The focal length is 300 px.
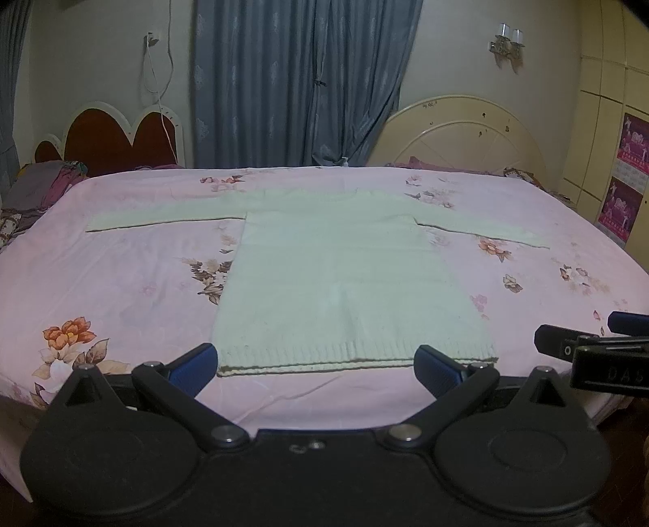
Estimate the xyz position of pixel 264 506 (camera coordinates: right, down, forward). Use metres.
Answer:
(-0.010, 0.041, 0.041)

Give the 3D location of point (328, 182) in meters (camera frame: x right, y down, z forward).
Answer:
(0.027, -0.252, 0.791)

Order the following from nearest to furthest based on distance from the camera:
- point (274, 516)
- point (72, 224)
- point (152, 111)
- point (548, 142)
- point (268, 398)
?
point (274, 516) < point (268, 398) < point (72, 224) < point (152, 111) < point (548, 142)

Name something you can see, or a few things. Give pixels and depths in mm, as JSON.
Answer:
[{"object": "red-and-white headboard", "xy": [118, 138], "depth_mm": 1530}, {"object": "pale green knitted sweater", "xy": [345, 276], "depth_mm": 446}, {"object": "bed", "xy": [102, 284], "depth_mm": 389}]

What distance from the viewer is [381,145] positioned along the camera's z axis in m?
1.86

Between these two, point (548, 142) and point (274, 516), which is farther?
point (548, 142)

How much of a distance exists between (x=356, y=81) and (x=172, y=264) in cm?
173.8

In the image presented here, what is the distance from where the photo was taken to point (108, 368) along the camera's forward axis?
0.905ft

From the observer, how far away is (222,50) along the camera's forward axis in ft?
4.44

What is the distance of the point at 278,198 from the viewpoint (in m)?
0.68

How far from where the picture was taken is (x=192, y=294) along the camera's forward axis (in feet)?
1.28

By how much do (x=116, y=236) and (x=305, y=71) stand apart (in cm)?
156.2

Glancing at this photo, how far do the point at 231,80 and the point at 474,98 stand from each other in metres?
1.66

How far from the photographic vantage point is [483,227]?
631 millimetres

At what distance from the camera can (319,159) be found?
6.041 ft

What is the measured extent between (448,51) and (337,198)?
5.823ft

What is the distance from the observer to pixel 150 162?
167.0 centimetres

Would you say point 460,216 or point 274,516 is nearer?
point 274,516
